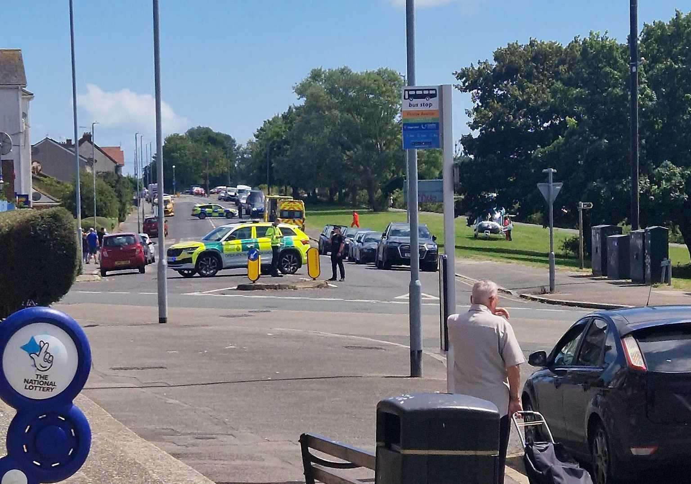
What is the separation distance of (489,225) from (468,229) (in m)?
10.6

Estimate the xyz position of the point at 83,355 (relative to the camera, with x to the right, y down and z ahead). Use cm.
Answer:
(-145, 63, 542)

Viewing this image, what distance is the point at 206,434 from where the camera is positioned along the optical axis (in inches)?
381

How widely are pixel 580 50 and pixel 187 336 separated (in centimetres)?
4131

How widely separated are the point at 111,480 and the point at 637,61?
2848cm

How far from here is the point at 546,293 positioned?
2950 cm

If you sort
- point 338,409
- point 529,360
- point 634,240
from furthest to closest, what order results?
point 634,240
point 338,409
point 529,360

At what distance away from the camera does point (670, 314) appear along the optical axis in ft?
25.7

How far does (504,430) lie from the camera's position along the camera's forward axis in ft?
22.3

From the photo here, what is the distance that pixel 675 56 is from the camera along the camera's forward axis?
1747 inches

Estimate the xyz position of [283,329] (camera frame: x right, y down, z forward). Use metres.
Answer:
(-1.29, 1.80, 20.20)

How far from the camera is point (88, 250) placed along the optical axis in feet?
160

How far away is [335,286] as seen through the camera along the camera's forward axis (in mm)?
31000

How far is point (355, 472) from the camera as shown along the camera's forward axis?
8078 millimetres

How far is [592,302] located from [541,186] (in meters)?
4.14

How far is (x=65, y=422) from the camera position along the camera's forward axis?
5.49 metres

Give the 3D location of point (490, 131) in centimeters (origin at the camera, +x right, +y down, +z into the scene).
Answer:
(841, -642, 5666)

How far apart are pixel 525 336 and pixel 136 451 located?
1206cm

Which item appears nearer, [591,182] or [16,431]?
[16,431]

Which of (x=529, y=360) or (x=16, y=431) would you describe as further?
(x=529, y=360)

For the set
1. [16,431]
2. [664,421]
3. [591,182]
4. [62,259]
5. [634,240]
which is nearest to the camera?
[16,431]

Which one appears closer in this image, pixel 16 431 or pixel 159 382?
pixel 16 431

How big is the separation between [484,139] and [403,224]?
56.7 feet
